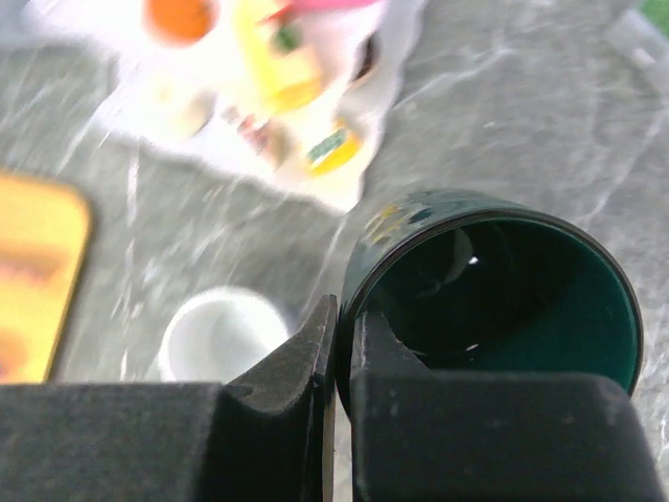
How far is it from the surface at column 339, row 152 over to the surface at column 48, row 132?
274 mm
Is the surface at column 48, row 132 set back farther from the camera than the surface at column 197, row 301?
Yes
The surface at column 339, row 152 — depth?
400 mm
The surface at column 232, row 256 is further than the surface at column 198, row 372 by how much?
75 mm
What distance separates the surface at column 256, row 134 from the camera?
393 mm
Range to the surface at column 501, row 113?
424 mm
I need the actual distance from the surface at column 197, row 301 to the surface at column 256, row 134, not the on-screen one.
154 mm
